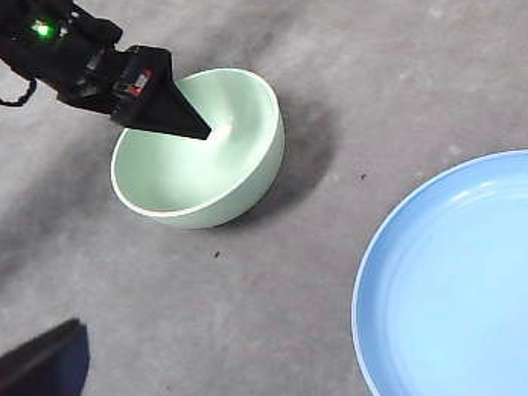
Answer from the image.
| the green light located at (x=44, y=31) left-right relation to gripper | left |
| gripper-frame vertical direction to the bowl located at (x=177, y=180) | down |
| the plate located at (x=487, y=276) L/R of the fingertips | right |
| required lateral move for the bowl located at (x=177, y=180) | left |
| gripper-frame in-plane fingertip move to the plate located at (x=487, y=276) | right: 9.0 cm, down: 13.6 cm |
